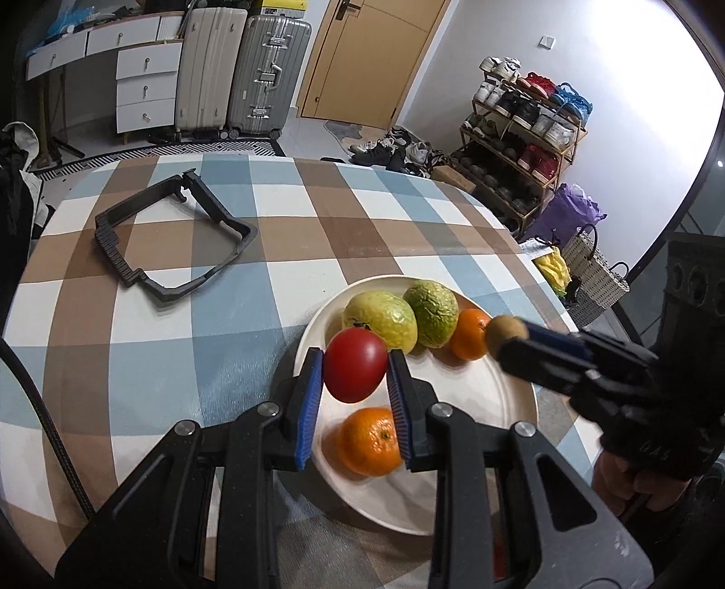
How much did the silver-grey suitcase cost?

Can't tell from the photo.

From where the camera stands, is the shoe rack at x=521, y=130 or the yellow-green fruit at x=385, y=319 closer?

the yellow-green fruit

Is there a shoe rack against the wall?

Yes, a rack full of shoes stands by the wall.

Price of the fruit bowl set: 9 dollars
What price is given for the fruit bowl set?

9 dollars

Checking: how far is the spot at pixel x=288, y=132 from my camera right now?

1.586 meters

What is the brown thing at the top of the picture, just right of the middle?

It is a closed door.

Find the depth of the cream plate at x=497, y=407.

0.198 meters

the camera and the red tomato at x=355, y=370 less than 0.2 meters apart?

yes

